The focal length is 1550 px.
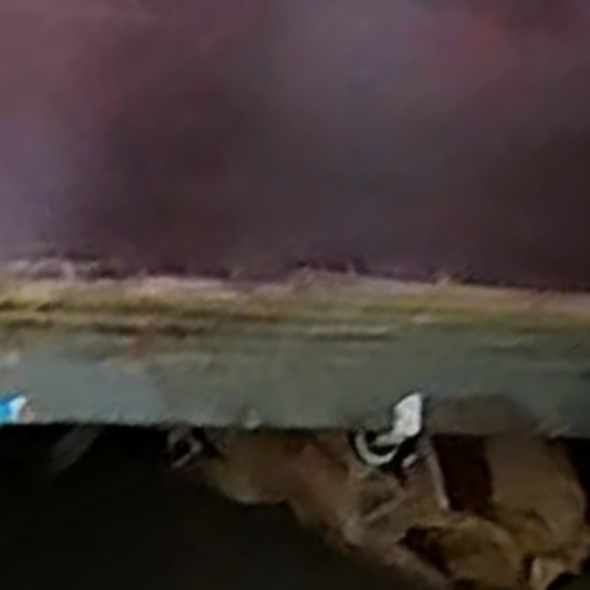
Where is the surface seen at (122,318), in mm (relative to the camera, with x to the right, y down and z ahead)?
(-67, 9, 600)

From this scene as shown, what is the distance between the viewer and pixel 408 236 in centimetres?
84.0

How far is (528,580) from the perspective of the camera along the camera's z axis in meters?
1.78

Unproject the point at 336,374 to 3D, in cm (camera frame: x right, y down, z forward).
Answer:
(1.7, 3.2, 63.2)

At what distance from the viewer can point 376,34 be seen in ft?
3.77

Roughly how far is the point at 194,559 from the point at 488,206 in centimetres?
99.5

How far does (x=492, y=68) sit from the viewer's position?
1.05 metres

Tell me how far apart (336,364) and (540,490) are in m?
1.12

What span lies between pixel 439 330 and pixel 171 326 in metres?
0.11

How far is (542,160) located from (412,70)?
197 mm

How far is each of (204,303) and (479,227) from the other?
0.29 meters

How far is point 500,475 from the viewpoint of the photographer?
1671 millimetres

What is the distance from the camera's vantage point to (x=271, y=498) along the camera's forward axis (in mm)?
1778

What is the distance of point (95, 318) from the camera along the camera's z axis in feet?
1.95

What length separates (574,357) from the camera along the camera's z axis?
0.67 m

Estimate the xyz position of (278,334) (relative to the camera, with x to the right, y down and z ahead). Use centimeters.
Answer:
(-0.7, 1.6, 61.7)

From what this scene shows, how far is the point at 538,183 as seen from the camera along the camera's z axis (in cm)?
87.2

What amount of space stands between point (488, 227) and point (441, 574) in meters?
0.95
